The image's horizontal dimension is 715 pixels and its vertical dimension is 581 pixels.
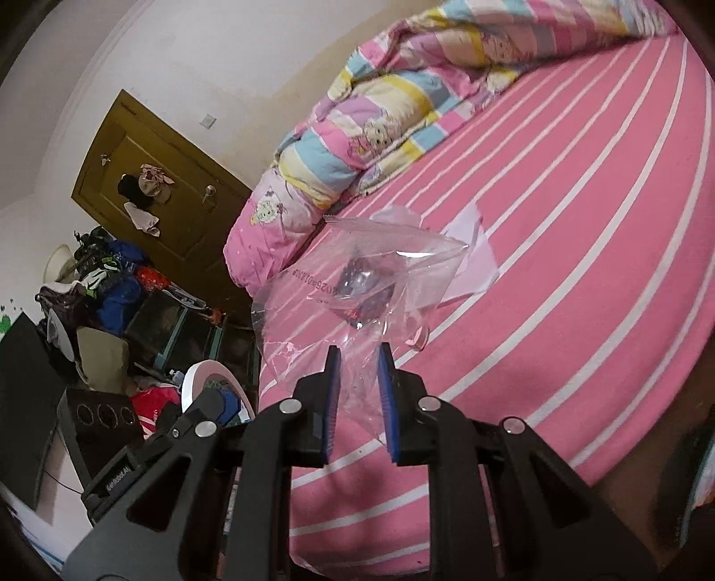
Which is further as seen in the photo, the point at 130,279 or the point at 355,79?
the point at 130,279

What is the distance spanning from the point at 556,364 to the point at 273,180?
0.755m

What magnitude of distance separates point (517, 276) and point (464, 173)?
238mm

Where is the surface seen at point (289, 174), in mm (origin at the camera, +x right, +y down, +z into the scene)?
(-183, -297, 672)

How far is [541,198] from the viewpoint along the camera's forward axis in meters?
0.253

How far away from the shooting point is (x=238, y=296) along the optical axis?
1.925 metres

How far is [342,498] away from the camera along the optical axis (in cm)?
23.3

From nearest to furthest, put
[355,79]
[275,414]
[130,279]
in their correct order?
[275,414]
[355,79]
[130,279]

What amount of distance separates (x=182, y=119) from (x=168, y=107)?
0.517 ft

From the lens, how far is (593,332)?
158 mm

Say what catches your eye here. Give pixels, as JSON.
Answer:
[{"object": "clear plastic zip bag", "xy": [358, 286]}]

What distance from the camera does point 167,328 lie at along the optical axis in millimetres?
1373

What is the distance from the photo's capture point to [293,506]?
0.859 ft

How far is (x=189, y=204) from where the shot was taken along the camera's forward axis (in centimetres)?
150.0

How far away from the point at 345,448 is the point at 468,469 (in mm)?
256

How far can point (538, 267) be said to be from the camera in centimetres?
21.8

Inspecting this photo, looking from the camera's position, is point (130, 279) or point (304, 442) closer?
point (304, 442)

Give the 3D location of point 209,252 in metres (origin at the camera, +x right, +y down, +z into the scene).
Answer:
(-1.029, -0.240, 1.701)
